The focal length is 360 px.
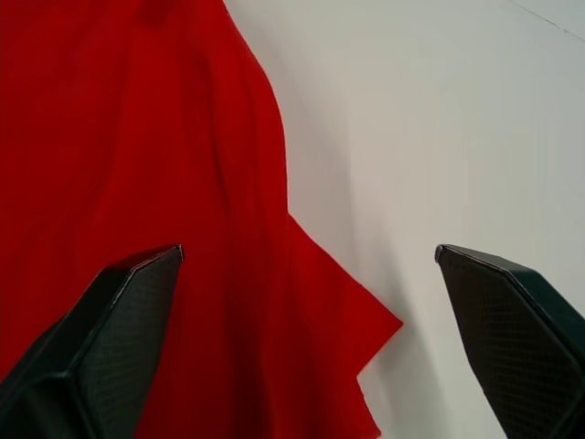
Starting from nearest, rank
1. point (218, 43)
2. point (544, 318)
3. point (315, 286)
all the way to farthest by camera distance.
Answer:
point (544, 318)
point (315, 286)
point (218, 43)

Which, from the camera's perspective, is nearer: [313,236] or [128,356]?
[128,356]

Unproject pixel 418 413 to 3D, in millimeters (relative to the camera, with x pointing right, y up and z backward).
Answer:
(39, -61, -110)

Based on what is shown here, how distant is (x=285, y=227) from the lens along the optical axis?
127 mm

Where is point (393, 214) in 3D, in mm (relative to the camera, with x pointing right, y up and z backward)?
(41, 1, -147)

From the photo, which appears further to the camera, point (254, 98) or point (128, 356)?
point (254, 98)

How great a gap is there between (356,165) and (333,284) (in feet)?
0.188

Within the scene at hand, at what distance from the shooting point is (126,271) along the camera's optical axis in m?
0.071

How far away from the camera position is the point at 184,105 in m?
0.162

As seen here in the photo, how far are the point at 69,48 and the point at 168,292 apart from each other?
0.147 m

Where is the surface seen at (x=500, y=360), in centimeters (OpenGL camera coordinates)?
(4.2, -2.9, -7.2)

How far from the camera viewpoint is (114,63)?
0.168m

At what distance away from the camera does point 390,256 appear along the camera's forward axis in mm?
137

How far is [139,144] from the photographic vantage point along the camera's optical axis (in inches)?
5.94

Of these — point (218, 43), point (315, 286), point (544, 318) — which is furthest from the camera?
point (218, 43)

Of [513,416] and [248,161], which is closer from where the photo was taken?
[513,416]

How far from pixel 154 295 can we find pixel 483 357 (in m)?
0.074

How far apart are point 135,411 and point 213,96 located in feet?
0.408

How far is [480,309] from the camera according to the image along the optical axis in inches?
3.12

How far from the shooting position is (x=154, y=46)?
0.171 meters

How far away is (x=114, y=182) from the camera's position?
0.131 metres
